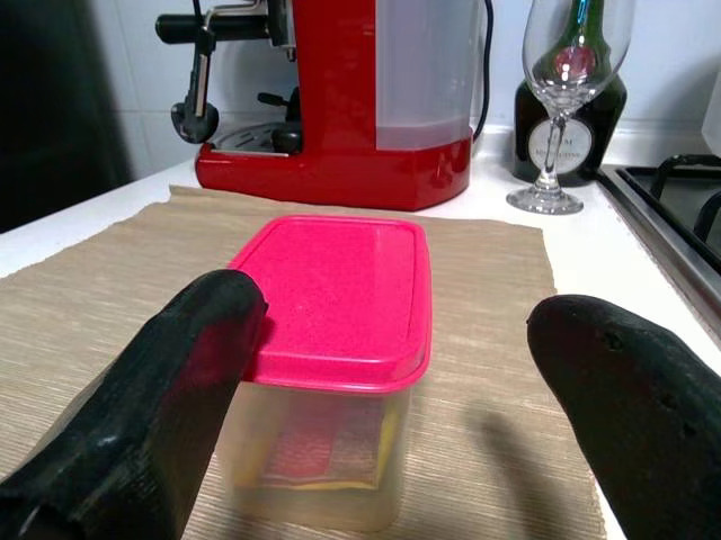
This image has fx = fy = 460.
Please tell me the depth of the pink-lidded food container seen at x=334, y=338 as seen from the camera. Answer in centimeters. 11.3 cm
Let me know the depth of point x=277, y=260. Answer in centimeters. 14.8 cm
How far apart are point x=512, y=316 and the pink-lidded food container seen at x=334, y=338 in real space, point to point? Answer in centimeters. 15.5 cm
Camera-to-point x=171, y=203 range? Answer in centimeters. 41.6 cm
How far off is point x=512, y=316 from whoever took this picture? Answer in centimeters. 24.2 cm
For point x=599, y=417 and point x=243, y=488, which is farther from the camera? Point x=243, y=488
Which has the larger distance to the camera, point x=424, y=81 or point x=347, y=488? Point x=424, y=81
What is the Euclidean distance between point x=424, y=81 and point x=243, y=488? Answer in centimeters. 32.4 cm
